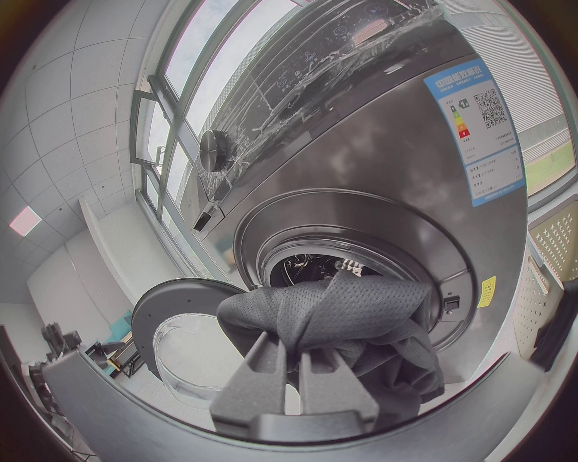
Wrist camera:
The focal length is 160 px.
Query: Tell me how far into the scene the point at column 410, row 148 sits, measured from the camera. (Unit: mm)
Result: about 93 millimetres
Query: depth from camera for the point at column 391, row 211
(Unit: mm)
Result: about 130 millimetres
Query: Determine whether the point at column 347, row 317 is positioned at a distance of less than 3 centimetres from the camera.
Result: no
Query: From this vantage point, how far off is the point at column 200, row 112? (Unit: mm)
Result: about 1090 millimetres
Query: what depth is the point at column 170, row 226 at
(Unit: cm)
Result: about 278 centimetres
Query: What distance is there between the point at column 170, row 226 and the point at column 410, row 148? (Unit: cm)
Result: about 372 centimetres
